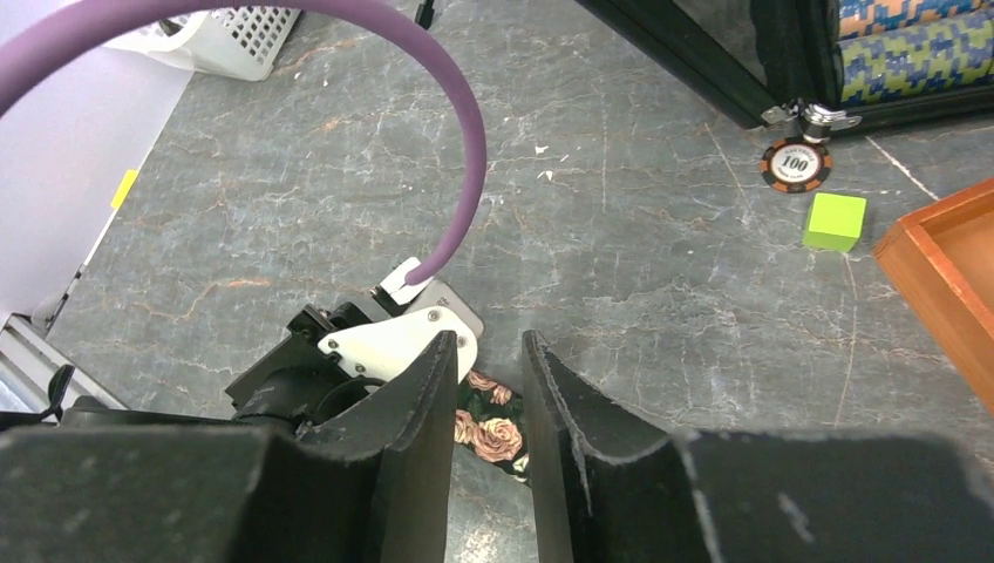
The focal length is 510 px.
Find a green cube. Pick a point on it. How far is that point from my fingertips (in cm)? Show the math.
Where the fingertips would meet: at (489, 340), depth ≈ 15.0 cm
Green cube: at (833, 229), depth ≈ 28.5 cm
Forward = object depth - fingertip depth = 28.5 - 15.0 = 13.5 cm
Right of the fingertips ≈ 19.4 cm
Down from the fingertips ≈ -4.7 cm
Straight-line distance = √(forward² + right² + down²) = √(13.5² + 19.4² + (-4.7)²) = 24.1 cm
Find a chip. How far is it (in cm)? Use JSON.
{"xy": [795, 167], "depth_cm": 32.3}
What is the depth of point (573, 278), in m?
0.359
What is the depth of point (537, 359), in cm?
11.7
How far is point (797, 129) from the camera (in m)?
0.331
